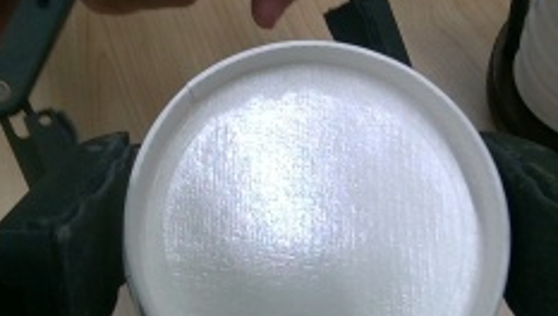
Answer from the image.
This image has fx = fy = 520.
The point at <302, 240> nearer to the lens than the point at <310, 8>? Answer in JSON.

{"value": true}

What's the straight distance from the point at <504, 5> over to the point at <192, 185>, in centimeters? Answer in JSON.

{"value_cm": 24.3}

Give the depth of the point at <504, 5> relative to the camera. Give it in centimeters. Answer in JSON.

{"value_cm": 27.0}

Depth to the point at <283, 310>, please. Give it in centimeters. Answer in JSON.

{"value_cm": 7.9}

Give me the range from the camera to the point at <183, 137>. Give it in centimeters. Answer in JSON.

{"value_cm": 8.4}

